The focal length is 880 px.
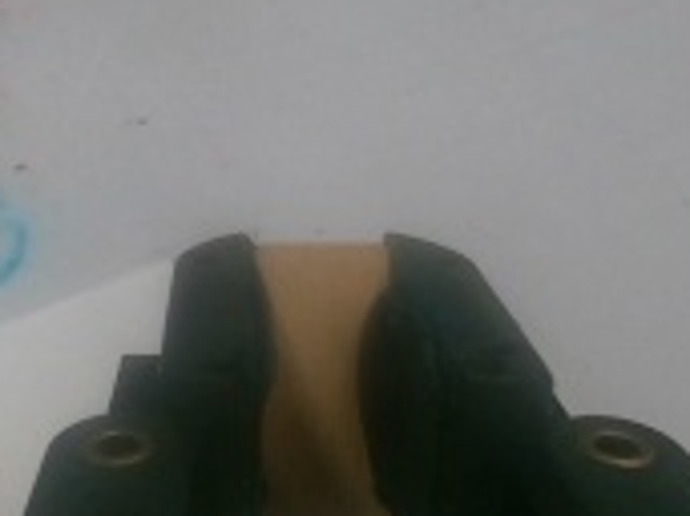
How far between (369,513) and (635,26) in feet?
1.13

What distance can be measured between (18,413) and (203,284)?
15.7cm

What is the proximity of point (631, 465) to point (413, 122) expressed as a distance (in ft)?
0.86

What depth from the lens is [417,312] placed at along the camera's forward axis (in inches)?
3.58

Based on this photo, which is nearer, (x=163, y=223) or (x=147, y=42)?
(x=163, y=223)

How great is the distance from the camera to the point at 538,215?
12.23 inches

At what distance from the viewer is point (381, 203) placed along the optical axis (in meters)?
0.30

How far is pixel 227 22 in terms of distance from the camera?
1.119 feet

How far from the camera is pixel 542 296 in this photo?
11.39 inches

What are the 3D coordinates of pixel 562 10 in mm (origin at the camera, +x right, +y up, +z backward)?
(91, 105, -387)

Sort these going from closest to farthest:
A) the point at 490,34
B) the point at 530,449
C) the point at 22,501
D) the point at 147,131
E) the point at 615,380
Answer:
the point at 530,449, the point at 22,501, the point at 615,380, the point at 147,131, the point at 490,34

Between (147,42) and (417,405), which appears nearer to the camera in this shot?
(417,405)

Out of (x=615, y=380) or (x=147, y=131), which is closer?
(x=615, y=380)

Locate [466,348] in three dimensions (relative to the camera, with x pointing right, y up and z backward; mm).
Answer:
(11, -9, -85)

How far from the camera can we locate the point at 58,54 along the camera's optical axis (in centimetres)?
31.3

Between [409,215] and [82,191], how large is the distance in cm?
10.8

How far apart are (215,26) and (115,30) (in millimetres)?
39

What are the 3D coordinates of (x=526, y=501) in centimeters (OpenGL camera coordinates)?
(1.5, -2.1, -7.7)

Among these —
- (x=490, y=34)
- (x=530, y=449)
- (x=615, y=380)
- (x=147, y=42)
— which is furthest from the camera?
(x=490, y=34)

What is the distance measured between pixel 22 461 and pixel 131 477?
6.66 inches

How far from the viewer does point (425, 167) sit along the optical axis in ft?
1.03

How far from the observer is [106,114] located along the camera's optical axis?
29.9 centimetres

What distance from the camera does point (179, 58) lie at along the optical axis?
0.32m
